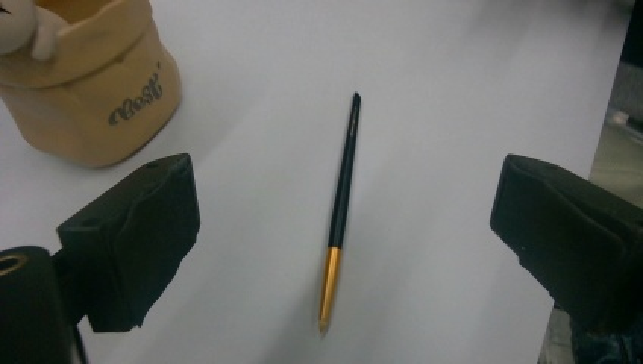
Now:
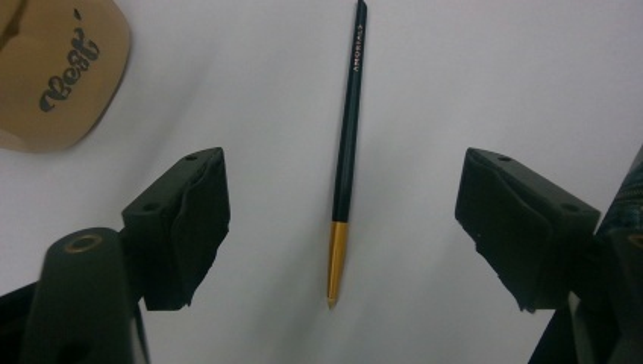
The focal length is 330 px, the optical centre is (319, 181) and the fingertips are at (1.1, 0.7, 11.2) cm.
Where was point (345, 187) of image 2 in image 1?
[341, 216]
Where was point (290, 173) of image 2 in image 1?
[292, 206]
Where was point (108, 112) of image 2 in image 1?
[148, 147]
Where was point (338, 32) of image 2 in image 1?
[339, 111]
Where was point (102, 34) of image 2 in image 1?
[167, 84]
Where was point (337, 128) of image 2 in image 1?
[335, 175]
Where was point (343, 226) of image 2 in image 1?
[338, 252]
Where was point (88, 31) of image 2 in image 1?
[160, 78]
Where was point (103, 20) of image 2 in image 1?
[171, 77]
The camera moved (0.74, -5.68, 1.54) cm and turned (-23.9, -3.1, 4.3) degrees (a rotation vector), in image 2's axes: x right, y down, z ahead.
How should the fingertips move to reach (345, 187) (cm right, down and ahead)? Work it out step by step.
In image 1: (341, 216)
Lens distortion: small
Without the rotation = (341, 216) rotated by (23.9, 3.1, -4.3) degrees = (358, 72)
Shift in y = 72 - 187 = -115 px
Pixels from centre = 72 - 181 = -109 px
Depth = (focal length · move down - pixels from centre · move ahead) / shift = (330 · (-5.68) - (-109) · 1.54) / (-115) = (-1874.4 - (-167.86)) / (-115) = -1706.54 / (-115) = 14.8 cm
Right of the camera = (x - centre x) · depth / focal length = (345 - 319) · 14.8 / 330 = 1.2 cm
Down from the camera = (y - centre y) · depth / focal length = (187 - 181) · 14.8 / 330 = 0.3 cm
From the fingertips = (right, down, depth) - fingertips = (1.2, 0.3, 14.8) - (1.1, 0.7, 11.2) = (0.1, -0.4, 3.6) cm
Between the fingers? no
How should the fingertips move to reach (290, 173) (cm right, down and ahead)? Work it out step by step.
In image 1: (292, 206)
Lens distortion: small
Without the rotation = (292, 206) rotated by (23.9, 3.1, -4.3) degrees = (306, 65)
Shift in y = 65 - 173 = -108 px
Pixels from centre = 65 - 181 = -116 px
Depth = (focal length · move down - pixels from centre · move ahead) / shift = (330 · (-5.68) - (-116) · 1.54) / (-108) = (-1874.4 - (-178.64)) / (-108) = -1695.76 / (-108) = 15.7 cm
Right of the camera = (x - centre x) · depth / focal length = (290 - 319) · 15.7 / 330 = -1.4 cm
Down from the camera = (y - centre y) · depth / focal length = (173 - 181) · 15.7 / 330 = -0.4 cm
From the fingertips = (right, down, depth) - fingertips = (-1.4, -0.4, 15.7) - (1.1, 0.7, 11.2) = (-2.5, -1.1, 4.5) cm
Between the fingers? no
